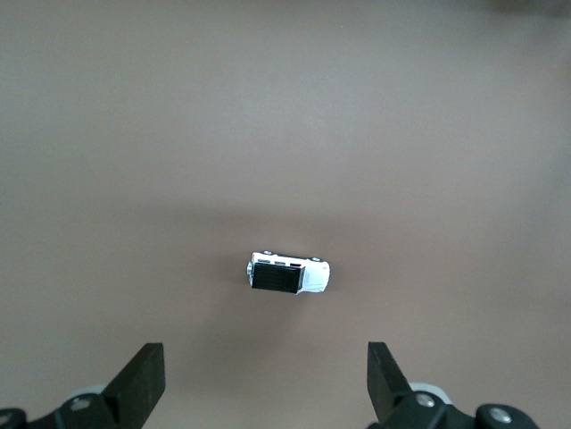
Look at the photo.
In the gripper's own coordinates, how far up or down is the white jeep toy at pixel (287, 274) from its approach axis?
0.049 meters down
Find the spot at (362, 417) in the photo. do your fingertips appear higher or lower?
higher
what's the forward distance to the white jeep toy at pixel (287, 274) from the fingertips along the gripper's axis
0.333 meters
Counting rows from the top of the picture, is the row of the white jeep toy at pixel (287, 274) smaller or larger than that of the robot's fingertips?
smaller
